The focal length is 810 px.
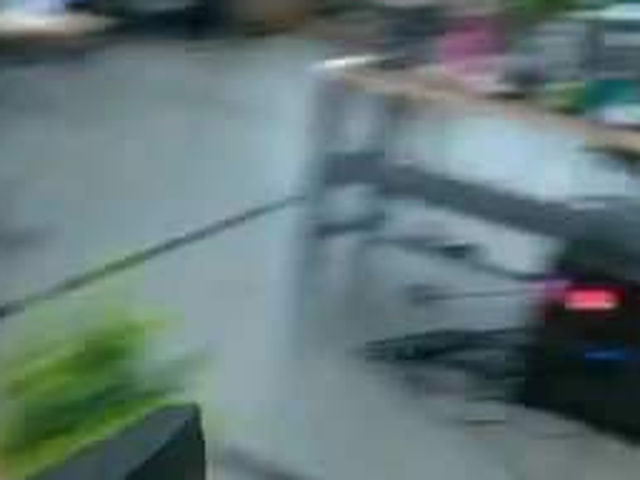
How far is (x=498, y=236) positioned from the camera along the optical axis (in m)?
3.067

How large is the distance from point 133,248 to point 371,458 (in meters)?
1.403

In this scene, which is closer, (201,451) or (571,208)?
(201,451)

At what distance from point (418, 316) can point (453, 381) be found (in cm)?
42.8

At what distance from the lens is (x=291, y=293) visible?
114.19 inches

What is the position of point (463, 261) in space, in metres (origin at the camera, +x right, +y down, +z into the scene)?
(0.530, 0.081, 2.956)

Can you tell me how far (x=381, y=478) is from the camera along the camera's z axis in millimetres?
1964

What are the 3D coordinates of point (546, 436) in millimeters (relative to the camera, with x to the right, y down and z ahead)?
(643, 558, 2237)

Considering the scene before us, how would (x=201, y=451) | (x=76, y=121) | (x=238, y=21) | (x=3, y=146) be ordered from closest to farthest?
(x=201, y=451), (x=3, y=146), (x=76, y=121), (x=238, y=21)

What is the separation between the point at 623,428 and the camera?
227.2 cm

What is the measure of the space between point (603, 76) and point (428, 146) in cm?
98.9

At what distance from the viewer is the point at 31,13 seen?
278.3 centimetres

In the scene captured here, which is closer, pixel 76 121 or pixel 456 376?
pixel 456 376

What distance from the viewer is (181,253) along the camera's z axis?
309.5cm

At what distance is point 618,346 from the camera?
2257 mm

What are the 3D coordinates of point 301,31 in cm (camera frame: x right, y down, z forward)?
(-11.5, -142.3, 572.8)

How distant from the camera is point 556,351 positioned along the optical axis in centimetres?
234.7

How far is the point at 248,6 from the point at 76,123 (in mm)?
1695

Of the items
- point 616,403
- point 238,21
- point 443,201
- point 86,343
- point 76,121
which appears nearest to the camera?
point 86,343

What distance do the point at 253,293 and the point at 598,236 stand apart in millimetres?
1175

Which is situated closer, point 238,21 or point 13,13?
point 13,13

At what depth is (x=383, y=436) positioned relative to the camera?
2143 millimetres

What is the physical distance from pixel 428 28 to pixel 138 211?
1406 millimetres
